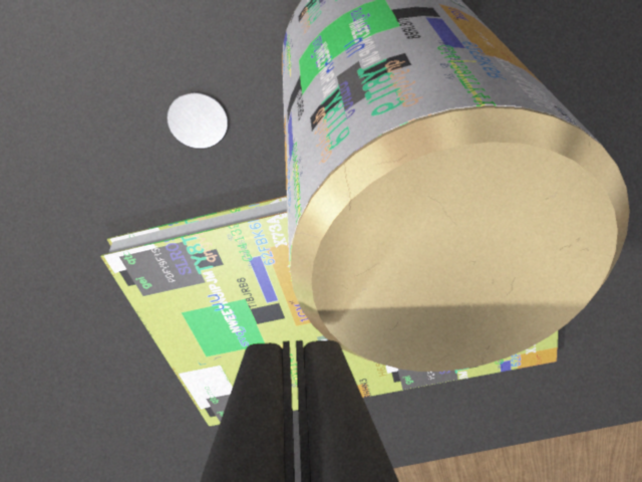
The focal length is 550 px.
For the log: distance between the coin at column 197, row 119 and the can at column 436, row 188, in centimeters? Close to 14.1 centimeters.
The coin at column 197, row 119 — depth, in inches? It's about 8.3 inches away.
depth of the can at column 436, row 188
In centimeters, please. Approximately 9.4 centimeters.
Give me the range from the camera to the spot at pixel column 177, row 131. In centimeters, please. Roughly 21.4 centimeters.
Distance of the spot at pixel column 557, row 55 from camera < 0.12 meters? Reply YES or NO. NO.
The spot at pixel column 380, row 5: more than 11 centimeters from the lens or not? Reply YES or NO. YES.
